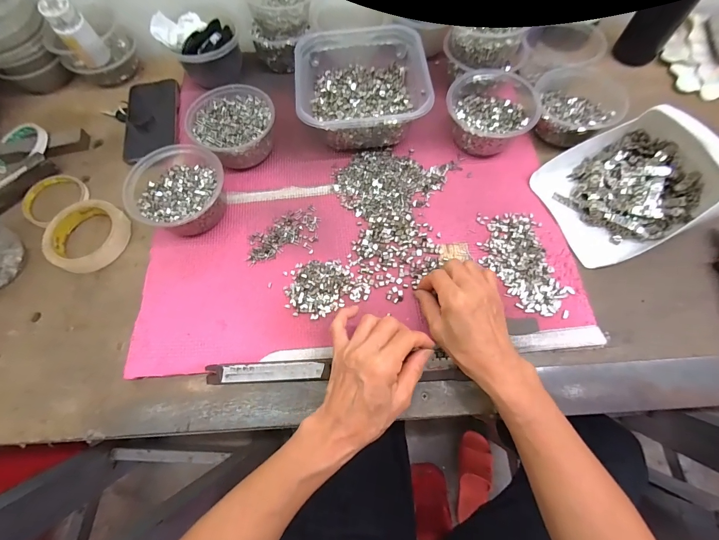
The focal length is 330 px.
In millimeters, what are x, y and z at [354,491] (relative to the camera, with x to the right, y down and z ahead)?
(-8, 308, 464)

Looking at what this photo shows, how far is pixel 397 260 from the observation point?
409 millimetres

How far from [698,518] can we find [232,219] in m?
0.69

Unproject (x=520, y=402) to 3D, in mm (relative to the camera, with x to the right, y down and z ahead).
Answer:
(140, 115, 289)

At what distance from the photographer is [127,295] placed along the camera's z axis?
409 mm

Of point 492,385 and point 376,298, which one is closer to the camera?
point 492,385

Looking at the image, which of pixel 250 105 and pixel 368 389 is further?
pixel 250 105

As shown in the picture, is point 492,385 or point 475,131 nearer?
point 492,385

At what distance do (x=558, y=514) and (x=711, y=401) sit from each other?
0.718 feet

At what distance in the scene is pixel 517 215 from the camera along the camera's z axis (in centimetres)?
42.7

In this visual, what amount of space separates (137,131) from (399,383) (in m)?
0.65

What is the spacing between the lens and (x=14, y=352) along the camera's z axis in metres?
0.39

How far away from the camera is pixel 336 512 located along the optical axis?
1.437 ft

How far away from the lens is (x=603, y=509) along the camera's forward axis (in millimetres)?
256

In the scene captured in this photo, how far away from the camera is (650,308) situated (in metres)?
0.39

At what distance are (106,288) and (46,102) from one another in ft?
1.28

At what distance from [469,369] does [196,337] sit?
11.72 inches

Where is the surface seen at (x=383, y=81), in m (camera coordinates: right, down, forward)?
(0.037, -0.286, 0.504)

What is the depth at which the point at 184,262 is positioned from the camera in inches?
16.53

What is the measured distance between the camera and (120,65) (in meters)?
0.55

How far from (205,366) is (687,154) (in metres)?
0.64

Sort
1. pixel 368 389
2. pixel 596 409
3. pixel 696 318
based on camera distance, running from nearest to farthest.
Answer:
pixel 368 389 → pixel 596 409 → pixel 696 318

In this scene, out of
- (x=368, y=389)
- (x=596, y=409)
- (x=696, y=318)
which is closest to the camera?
(x=368, y=389)
